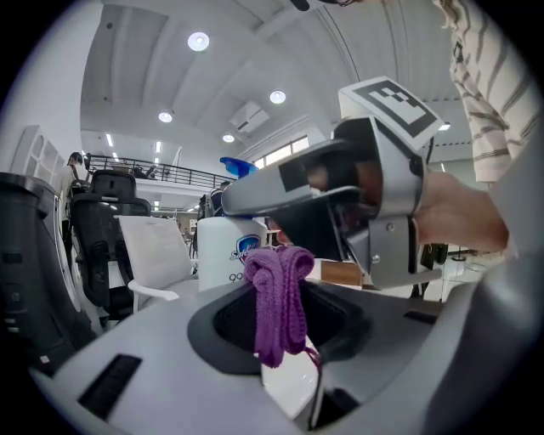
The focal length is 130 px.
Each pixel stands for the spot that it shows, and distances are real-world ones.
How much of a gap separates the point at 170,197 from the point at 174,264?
18.307 feet

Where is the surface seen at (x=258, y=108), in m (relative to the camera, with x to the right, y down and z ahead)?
(-0.548, -3.909, 3.784)

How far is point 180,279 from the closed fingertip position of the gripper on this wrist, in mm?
966

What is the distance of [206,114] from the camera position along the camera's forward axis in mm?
4059

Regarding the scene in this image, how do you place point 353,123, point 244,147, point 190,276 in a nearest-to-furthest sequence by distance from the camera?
point 353,123
point 190,276
point 244,147

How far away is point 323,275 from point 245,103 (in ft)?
19.604

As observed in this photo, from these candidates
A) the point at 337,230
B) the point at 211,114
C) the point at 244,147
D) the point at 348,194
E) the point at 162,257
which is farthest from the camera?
the point at 244,147

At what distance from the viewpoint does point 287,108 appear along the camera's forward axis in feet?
12.900

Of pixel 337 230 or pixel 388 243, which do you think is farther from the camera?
pixel 337 230

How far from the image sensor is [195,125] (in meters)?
4.355

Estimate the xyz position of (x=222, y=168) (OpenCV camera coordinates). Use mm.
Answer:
(-2664, -2502, 6123)

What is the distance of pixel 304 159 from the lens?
0.087m

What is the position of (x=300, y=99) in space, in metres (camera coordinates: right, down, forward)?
(0.327, -1.465, 1.255)

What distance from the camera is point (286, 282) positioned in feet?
0.209

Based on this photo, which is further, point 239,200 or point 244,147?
point 244,147

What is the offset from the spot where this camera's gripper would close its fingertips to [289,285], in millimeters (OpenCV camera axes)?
(0, -17, -47)

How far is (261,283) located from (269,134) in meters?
5.809

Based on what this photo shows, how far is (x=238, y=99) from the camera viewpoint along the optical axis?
3786mm

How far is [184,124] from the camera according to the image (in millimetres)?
4104

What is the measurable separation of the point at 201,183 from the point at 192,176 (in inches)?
20.78

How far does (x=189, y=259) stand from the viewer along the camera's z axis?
0.800 meters

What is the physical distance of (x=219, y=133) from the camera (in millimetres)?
5155

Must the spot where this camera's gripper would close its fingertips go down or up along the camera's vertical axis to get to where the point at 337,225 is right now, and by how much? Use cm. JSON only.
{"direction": "up", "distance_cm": 4.5}

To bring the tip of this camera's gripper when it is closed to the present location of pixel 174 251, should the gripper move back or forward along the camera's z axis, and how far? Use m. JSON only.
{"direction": "forward", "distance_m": 0.598}

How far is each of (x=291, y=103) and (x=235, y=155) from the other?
3.873 metres

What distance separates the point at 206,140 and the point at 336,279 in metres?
7.029
